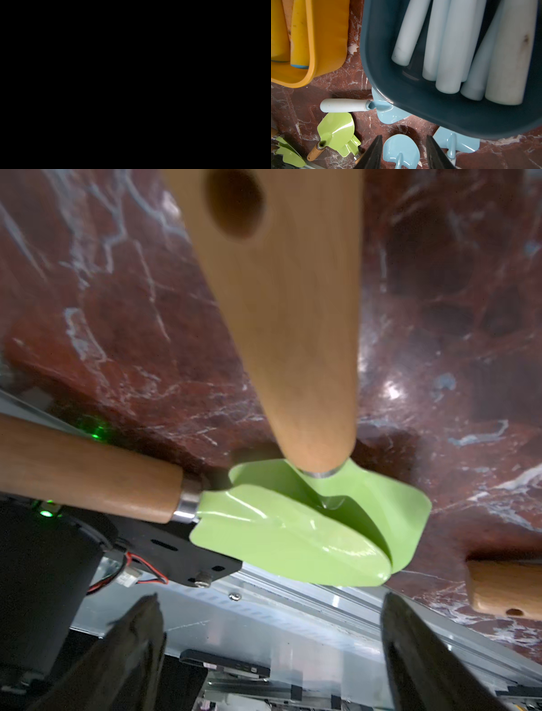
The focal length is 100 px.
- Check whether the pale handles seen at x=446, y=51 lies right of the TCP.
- yes
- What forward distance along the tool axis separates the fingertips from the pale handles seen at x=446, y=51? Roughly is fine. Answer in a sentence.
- Only counting the approach direction, the pale handles seen at x=446, y=51 are forward of the fingertip plane by 0.04m.
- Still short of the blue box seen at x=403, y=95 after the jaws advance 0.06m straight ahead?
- no
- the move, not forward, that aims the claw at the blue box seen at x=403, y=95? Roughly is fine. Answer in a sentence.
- In the wrist camera view, aligning the jaws with the blue box seen at x=403, y=95 takes a move of 0.00m left and 0.03m up.
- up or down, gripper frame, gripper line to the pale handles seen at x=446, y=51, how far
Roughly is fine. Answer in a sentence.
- The TCP, moving up or down in the tool frame to center on the pale handles seen at x=446, y=51, needs to go 0.07m up.
